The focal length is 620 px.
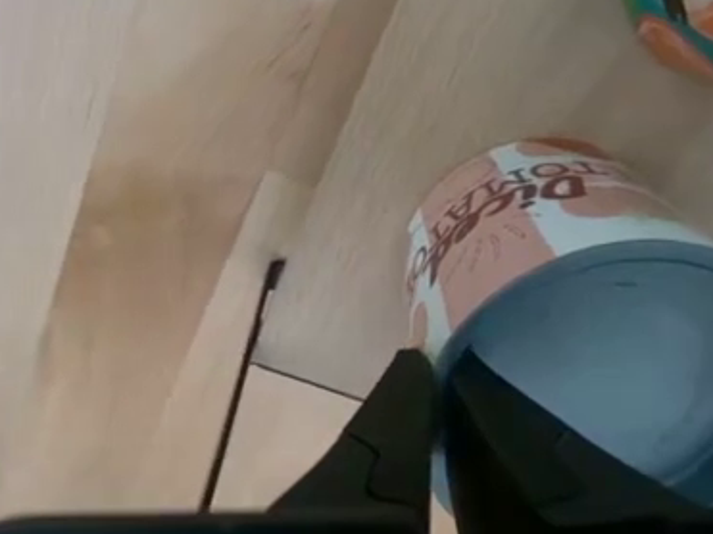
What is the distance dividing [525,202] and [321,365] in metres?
0.07

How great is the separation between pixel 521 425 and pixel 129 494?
212 millimetres

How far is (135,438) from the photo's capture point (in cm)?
23.0

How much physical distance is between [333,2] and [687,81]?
0.09 m

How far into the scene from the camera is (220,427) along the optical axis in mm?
227

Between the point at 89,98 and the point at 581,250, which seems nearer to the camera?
the point at 581,250

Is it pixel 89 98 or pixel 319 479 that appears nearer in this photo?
pixel 319 479

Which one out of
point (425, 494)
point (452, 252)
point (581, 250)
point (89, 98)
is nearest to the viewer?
point (425, 494)

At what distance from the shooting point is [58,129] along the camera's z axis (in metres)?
0.18

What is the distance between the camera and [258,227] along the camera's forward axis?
0.629ft

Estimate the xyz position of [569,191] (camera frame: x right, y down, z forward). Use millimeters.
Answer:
(38, -13, 110)

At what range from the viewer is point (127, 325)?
0.21 m

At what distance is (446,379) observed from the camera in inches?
3.65

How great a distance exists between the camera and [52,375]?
0.22 meters

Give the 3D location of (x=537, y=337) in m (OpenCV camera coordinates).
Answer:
(0.033, 0.013, 0.112)

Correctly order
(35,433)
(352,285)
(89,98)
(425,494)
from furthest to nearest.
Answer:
(35,433) → (89,98) → (352,285) → (425,494)

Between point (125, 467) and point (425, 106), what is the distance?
0.603 ft

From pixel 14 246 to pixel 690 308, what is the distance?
0.615 ft

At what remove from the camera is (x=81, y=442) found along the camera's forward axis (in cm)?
23.1

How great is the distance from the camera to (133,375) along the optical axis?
0.22 meters

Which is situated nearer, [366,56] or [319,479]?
[319,479]

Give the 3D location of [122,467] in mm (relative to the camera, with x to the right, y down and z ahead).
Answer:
(-89, 77, 237)

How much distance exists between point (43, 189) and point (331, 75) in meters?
0.09
